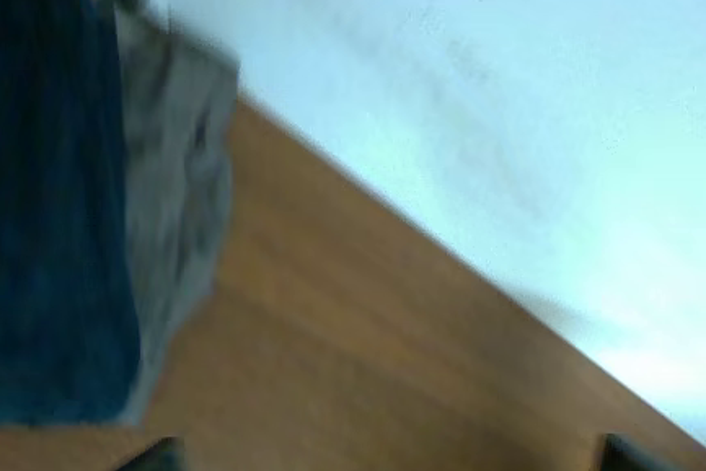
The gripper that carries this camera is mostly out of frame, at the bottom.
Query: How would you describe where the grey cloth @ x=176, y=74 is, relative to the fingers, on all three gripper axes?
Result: Left 14.2 cm / up 4.0 cm / forward 29.6 cm.
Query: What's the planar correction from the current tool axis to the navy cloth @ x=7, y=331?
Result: Left 18.9 cm / down 6.5 cm.
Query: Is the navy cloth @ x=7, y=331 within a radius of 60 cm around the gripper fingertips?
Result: Yep.
